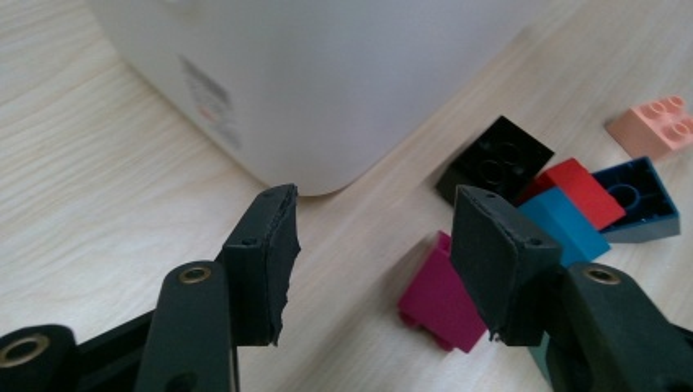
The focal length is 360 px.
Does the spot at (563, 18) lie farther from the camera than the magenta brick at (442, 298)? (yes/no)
yes
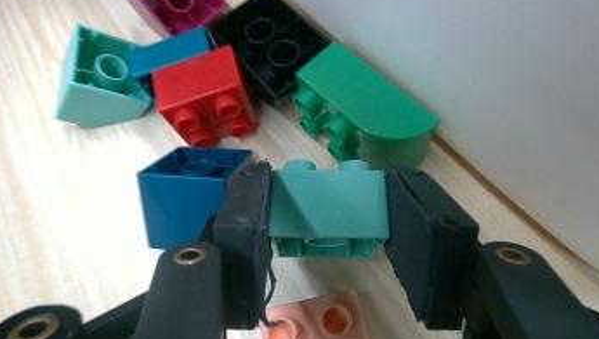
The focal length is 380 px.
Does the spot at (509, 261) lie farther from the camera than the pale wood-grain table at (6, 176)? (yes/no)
no
